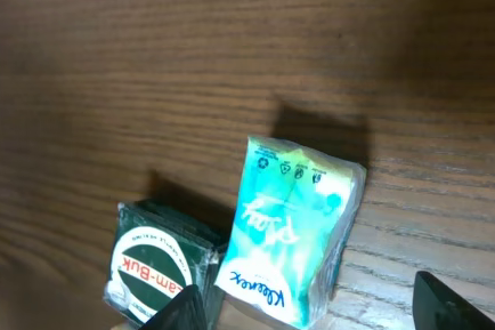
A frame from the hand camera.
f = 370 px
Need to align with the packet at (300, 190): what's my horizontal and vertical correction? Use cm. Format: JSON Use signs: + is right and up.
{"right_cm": 0.0, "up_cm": 0.4}
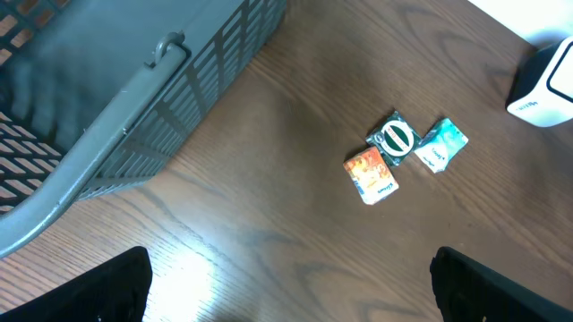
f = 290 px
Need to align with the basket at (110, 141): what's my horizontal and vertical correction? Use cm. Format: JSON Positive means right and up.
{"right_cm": -10.5, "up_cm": 0.7}
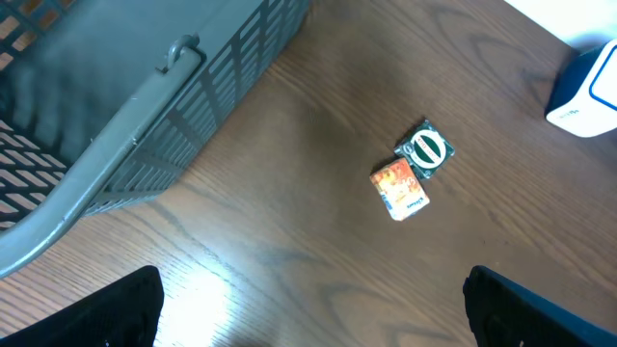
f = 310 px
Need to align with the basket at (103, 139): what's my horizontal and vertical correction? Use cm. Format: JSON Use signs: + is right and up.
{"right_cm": -10.8, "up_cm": 1.7}
